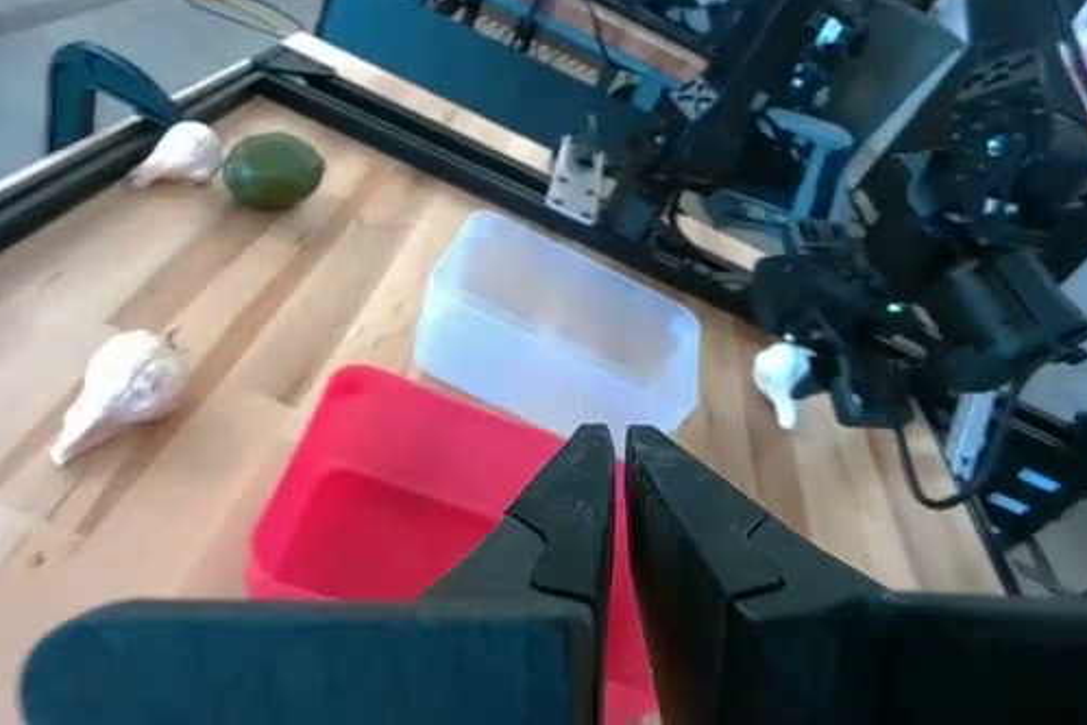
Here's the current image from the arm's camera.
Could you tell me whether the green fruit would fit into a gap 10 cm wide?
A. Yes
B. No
A
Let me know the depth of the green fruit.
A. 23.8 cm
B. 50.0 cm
B
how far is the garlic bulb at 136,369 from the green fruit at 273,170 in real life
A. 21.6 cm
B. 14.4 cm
A
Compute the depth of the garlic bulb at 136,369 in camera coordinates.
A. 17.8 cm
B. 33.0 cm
B
